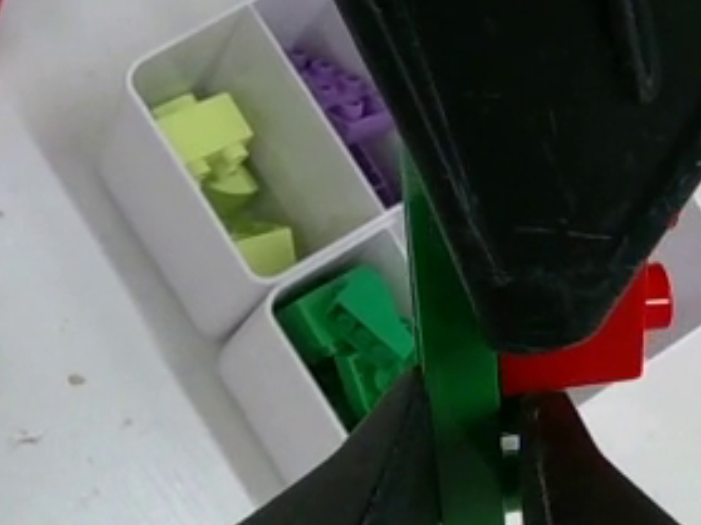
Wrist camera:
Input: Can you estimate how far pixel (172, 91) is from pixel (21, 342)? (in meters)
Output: 0.109m
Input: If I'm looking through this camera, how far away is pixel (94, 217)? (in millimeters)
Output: 417mm
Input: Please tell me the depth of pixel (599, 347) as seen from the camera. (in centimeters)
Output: 12.6cm
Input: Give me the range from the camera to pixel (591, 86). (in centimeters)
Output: 9.4cm
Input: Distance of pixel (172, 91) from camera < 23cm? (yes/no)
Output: no
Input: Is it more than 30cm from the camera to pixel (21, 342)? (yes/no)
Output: yes
